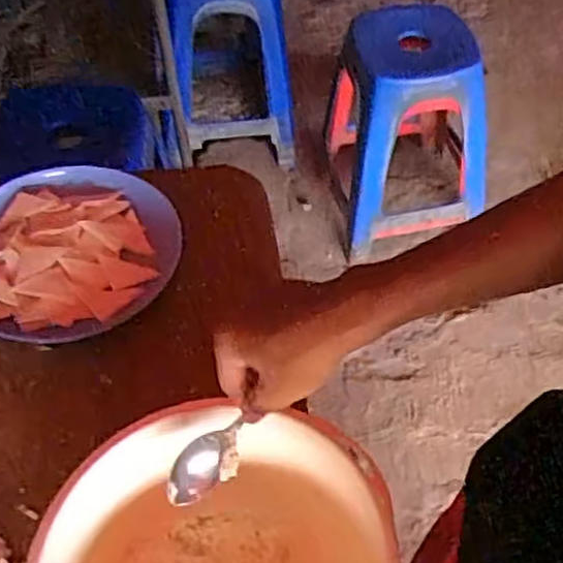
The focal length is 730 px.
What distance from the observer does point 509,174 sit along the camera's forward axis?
1980 millimetres

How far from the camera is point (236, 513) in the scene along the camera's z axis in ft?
2.016

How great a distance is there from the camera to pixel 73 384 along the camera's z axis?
697 millimetres

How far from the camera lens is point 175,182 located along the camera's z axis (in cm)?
84.9

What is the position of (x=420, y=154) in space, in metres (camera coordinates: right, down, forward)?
(0.365, -0.330, 1.857)

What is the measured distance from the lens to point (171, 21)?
158.7cm

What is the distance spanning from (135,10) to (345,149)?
61.7cm

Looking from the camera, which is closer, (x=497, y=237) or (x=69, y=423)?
(x=497, y=237)

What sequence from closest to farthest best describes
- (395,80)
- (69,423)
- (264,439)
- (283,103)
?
(264,439) → (69,423) → (395,80) → (283,103)

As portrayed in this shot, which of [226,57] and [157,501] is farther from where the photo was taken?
[226,57]

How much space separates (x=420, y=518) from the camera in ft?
4.428

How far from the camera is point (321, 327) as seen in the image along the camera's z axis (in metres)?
0.415

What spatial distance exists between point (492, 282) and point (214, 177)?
51.9 centimetres

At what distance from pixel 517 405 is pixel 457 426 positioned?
148 mm

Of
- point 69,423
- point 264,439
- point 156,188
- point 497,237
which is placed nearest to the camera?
point 497,237

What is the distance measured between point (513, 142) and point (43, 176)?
1558 mm

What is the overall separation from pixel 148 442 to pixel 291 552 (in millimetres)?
147

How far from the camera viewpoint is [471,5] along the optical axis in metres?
2.365

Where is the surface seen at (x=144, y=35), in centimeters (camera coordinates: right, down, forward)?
(-28.5, -52.3, 158.7)

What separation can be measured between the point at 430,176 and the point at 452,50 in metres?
0.453

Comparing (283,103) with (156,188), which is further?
(283,103)

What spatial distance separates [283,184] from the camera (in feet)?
6.044

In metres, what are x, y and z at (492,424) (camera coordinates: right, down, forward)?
(0.436, 0.294, 1.465)
